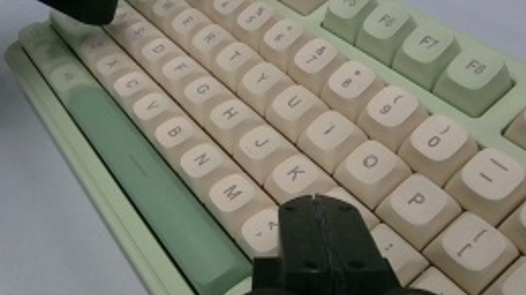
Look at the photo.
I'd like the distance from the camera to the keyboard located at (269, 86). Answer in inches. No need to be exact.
6 in
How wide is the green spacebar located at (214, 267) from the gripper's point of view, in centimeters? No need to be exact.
2 cm
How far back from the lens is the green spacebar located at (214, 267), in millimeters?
132 mm
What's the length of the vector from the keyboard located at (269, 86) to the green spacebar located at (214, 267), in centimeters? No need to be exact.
7 cm
